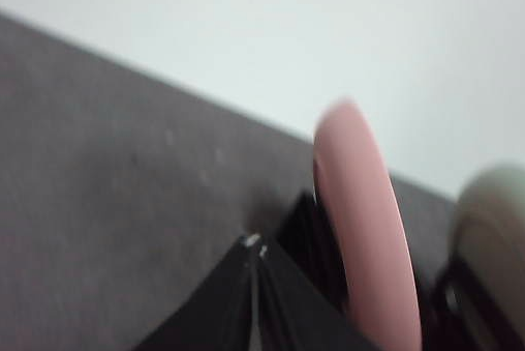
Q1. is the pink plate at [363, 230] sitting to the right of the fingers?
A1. Yes

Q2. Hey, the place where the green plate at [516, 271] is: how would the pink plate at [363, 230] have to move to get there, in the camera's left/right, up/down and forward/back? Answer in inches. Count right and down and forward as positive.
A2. [4.9, 1.7, 3.0]

